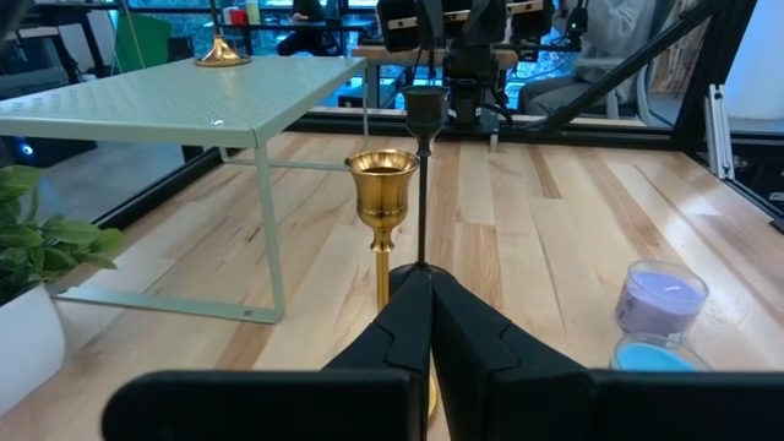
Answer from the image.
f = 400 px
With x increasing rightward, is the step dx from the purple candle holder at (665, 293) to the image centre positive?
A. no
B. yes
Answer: A.
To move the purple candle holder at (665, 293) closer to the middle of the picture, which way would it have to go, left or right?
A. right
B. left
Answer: B.
